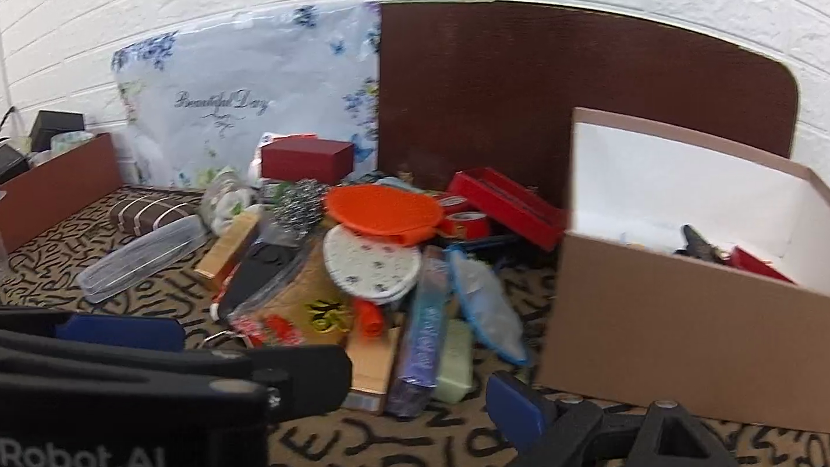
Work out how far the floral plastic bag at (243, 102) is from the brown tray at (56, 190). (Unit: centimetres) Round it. 35 centimetres
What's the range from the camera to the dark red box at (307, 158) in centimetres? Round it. 40 centimetres
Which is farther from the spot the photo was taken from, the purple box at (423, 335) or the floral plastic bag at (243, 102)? the floral plastic bag
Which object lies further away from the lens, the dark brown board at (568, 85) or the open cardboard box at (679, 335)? the dark brown board
